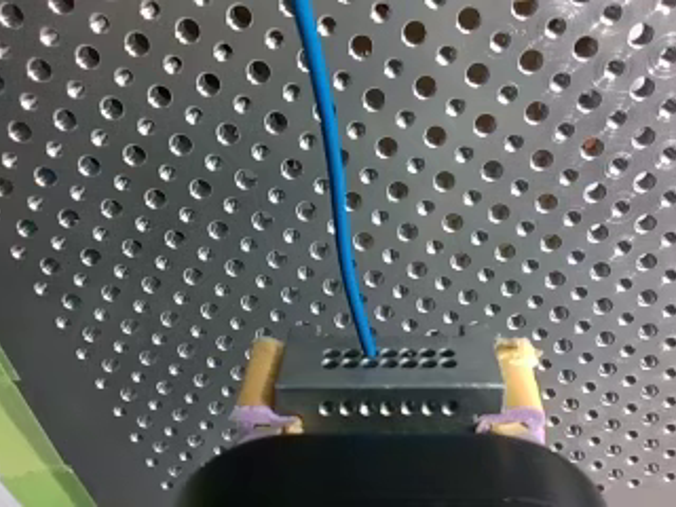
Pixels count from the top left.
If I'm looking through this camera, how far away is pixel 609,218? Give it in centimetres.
Approx. 26.6 centimetres.
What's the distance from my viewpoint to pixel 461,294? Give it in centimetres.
Approx. 29.4 centimetres.
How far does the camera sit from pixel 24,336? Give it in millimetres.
Approx. 318 millimetres.
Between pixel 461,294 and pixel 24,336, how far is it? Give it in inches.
Approx. 8.3 inches.
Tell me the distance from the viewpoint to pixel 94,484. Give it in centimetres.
Approx. 37.2 centimetres.
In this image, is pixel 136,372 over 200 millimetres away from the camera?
Yep.
